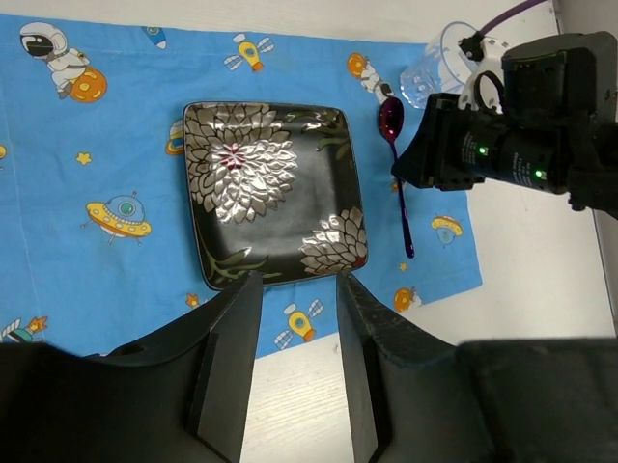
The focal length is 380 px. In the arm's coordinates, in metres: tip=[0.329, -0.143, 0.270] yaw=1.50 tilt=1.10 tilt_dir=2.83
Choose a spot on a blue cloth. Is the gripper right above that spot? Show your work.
Blue cloth: pixel (80, 293)
Spot straight below the gripper: (202, 289)
Offset right in the picture ≈ -0.107 m
Offset up in the picture ≈ -0.004 m
Picture right, in the arm's axes = (cos(yaw), sin(yaw)) = (cos(1.50), sin(1.50)) = (0.071, 0.997)
Picture up, in the arm's axes = (-sin(yaw), cos(yaw)) = (-0.997, 0.071)
Move = offset right * picture right + offset up * picture up = -0.107 * (0.071, 0.997) + (-0.004) * (-0.997, 0.071) = (-0.004, -0.107) m
Goal = tip + move = (0.329, -0.143) + (-0.004, -0.107) = (0.325, -0.250) m
Distance to move = sqrt((-0.004)^2 + (-0.107)^2) = 0.107 m
Lined up (within 0.02 m)? 0.107 >= 0.02, so no
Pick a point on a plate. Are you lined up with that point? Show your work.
Plate: pixel (273, 178)
Spot straight below the gripper: (202, 289)
Offset right in the picture ≈ 0.070 m
Offset up in the picture ≈ 0.120 m
Picture right, in the arm's axes = (cos(yaw), sin(yaw)) = (cos(1.50), sin(1.50)) = (0.071, 0.997)
Picture up, in the arm's axes = (-sin(yaw), cos(yaw)) = (-0.997, 0.071)
Move = offset right * picture right + offset up * picture up = 0.070 * (0.071, 0.997) + 0.120 * (-0.997, 0.071) = (-0.115, 0.078) m
Goal = tip + move = (0.329, -0.143) + (-0.115, 0.078) = (0.214, -0.065) m
Distance to move = sqrt((-0.115)^2 + 0.078^2) = 0.139 m
Lined up (within 0.02 m)? 0.139 >= 0.02, so no
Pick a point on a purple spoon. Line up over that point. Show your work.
Purple spoon: pixel (391, 110)
Spot straight below the gripper: (202, 289)
Offset right in the picture ≈ 0.227 m
Offset up in the picture ≈ 0.231 m
Picture right, in the arm's axes = (cos(yaw), sin(yaw)) = (cos(1.50), sin(1.50)) = (0.071, 0.997)
Picture up, in the arm's axes = (-sin(yaw), cos(yaw)) = (-0.997, 0.071)
Move = offset right * picture right + offset up * picture up = 0.227 * (0.071, 0.997) + 0.231 * (-0.997, 0.071) = (-0.214, 0.243) m
Goal = tip + move = (0.329, -0.143) + (-0.214, 0.243) = (0.115, 0.100) m
Distance to move = sqrt((-0.214)^2 + 0.243^2) = 0.324 m
Lined up already (within 0.02 m)? 0.324 >= 0.02, so no
